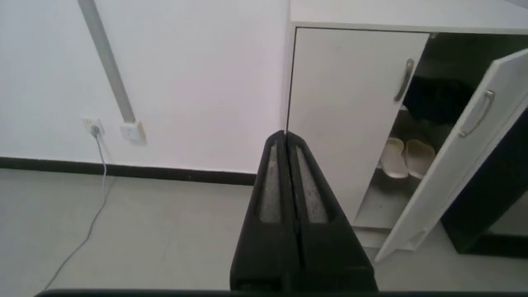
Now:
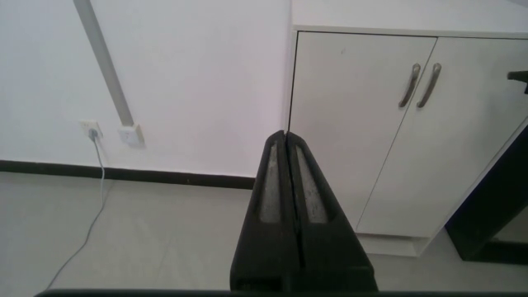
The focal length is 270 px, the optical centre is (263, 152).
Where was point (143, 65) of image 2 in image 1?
[145, 62]
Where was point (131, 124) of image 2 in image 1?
[133, 120]
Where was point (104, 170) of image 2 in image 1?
[106, 167]
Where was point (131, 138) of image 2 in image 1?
[133, 134]
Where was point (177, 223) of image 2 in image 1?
[178, 218]
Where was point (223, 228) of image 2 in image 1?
[224, 223]
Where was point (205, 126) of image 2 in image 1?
[205, 123]
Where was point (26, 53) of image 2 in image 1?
[30, 50]
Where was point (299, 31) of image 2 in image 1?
[297, 27]
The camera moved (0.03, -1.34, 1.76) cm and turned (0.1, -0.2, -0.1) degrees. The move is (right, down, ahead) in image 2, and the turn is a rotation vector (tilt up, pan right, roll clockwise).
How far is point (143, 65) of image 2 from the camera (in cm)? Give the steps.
Match in image 1: (145, 62)
Lens distortion: small
Without the rotation = (145, 62) rotated by (-0.1, 0.2, 0.1) degrees = (146, 62)
Shift in x = 146 - 143 = 3 px, too small to triangulate
Depth by eye ≈ 82.4 cm
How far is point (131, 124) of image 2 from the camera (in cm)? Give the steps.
Match in image 1: (133, 120)
Lens distortion: small
Without the rotation = (133, 120) rotated by (-0.1, 0.2, 0.1) degrees = (134, 120)
Shift in y = 120 - 124 = -4 px, too small to triangulate
Depth by eye ≈ 97.0 cm
